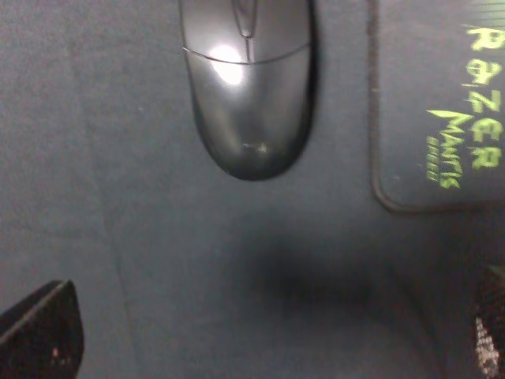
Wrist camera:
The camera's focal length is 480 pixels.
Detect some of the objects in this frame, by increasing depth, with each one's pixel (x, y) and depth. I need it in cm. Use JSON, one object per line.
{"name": "black computer mouse", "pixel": [248, 61], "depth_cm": 21.9}
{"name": "black Razer mouse pad", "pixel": [437, 76], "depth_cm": 24.8}

